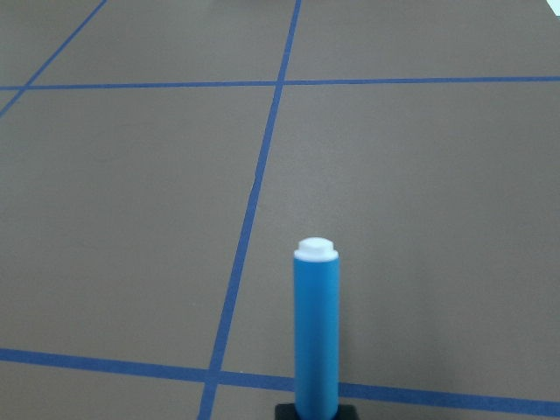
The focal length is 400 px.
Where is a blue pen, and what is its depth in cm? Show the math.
Position in the image: (316, 257)
Edges: (295, 328), (338, 328)
Size in pixels = 338 − 295 = 43 px
Real size ≈ 1.8 cm
Distance from the camera = focal length × real size ÷ size in pixels = 400 × 1.8 ÷ 43 = 16.7 cm
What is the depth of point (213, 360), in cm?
32.4
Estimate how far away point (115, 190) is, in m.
0.46
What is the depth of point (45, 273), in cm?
39.4
